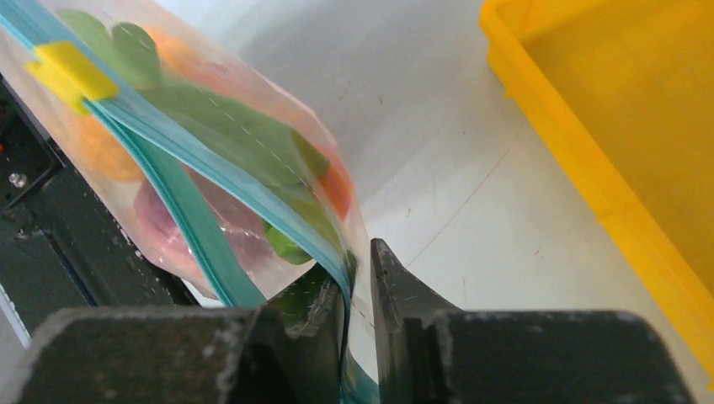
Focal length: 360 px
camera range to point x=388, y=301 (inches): 3.3
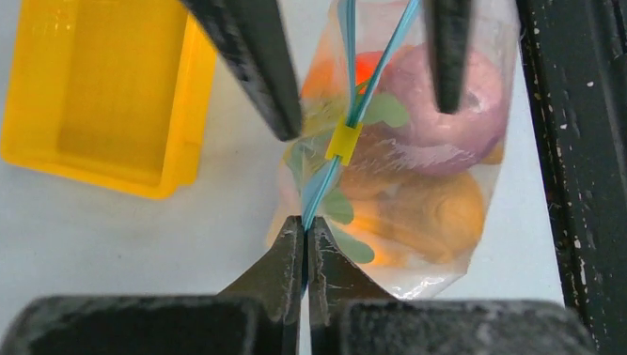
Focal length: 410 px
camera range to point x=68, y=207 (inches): 20.1
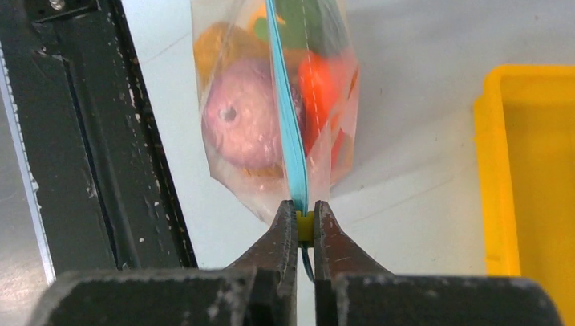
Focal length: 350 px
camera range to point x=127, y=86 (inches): 15.1
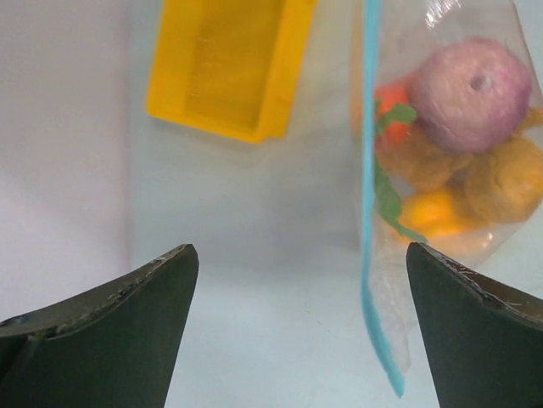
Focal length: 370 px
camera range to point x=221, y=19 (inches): 22.2
